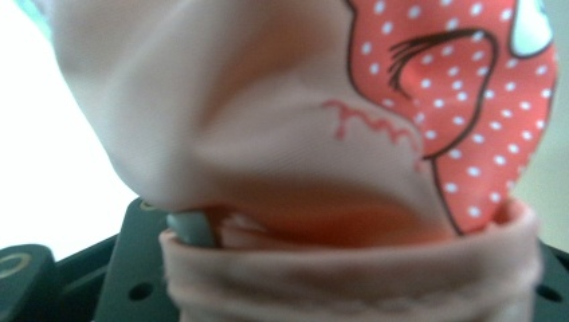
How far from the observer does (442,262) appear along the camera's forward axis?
0.183 feet

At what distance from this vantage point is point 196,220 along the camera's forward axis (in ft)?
0.204

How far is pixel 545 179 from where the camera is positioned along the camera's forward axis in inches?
6.58
